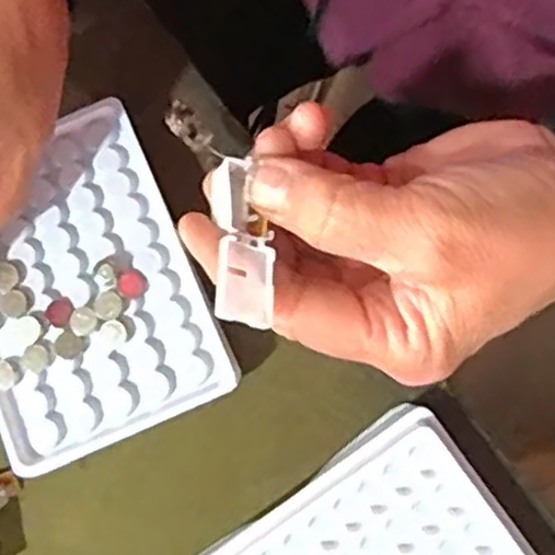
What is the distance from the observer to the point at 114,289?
30.3 cm

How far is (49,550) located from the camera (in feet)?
1.067

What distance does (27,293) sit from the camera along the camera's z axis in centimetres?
30.5

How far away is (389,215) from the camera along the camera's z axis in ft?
0.757

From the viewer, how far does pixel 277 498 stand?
0.324m

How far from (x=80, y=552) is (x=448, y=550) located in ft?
0.474

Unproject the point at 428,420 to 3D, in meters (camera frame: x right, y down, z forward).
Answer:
(0.056, 0.052, 0.311)

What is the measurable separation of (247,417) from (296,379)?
0.085 ft

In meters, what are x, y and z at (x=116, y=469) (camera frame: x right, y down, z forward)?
(-0.069, 0.079, 0.329)

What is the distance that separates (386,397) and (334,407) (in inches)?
0.86

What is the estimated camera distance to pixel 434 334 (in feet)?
0.831

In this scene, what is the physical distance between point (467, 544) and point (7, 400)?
0.594 ft

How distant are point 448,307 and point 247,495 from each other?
0.128 metres

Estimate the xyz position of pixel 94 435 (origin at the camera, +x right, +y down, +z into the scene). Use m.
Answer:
(-0.073, 0.061, 0.306)

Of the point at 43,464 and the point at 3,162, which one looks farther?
the point at 43,464

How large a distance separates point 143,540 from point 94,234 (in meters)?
0.126

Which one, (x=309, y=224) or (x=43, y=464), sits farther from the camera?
(x=43, y=464)

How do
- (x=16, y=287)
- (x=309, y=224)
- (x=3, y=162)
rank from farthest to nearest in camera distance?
(x=16, y=287) > (x=3, y=162) > (x=309, y=224)

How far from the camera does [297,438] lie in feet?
1.085

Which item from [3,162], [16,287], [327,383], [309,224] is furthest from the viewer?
[327,383]

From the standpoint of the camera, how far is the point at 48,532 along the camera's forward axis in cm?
32.5

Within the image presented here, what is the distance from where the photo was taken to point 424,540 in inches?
12.01
